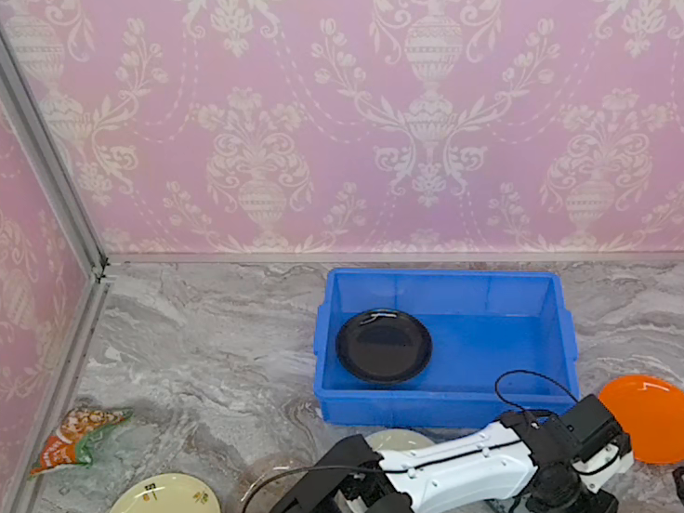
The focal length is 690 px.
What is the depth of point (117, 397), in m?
1.062
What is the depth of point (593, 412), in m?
0.761
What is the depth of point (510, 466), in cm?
66.4
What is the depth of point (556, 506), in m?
0.800
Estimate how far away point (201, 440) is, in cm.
101.0
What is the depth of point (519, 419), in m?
0.723
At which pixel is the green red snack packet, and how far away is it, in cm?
(80, 434), 98.0 cm
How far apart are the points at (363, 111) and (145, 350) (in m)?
0.512
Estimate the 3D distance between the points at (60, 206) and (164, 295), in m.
0.217
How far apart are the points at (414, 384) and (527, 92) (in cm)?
46.7
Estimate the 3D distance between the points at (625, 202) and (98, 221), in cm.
92.1
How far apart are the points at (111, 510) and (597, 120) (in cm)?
90.0
